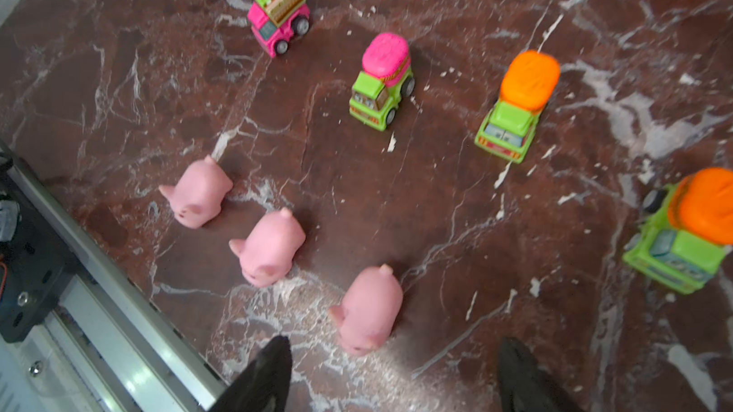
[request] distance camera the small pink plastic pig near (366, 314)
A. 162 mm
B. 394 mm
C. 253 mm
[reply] A. 162 mm
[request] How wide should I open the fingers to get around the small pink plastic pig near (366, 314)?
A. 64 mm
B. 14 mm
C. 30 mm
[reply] C. 30 mm
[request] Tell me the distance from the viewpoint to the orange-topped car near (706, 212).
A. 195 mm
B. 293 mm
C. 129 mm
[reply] C. 129 mm
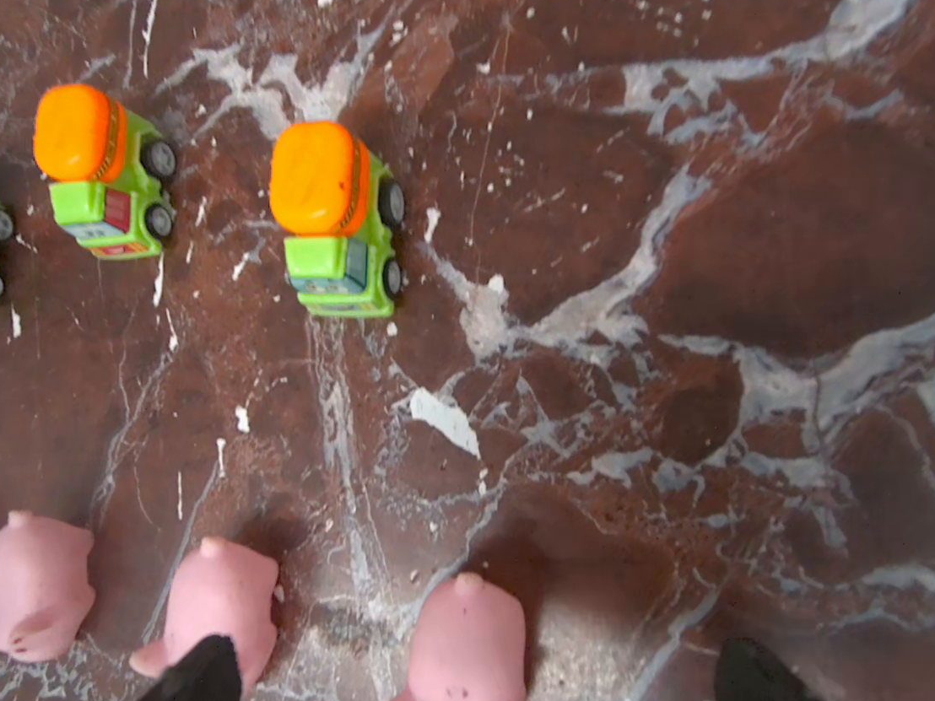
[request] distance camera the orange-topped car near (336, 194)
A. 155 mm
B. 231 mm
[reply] A. 155 mm
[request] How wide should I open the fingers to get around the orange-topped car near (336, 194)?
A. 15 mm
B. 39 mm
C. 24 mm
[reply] B. 39 mm
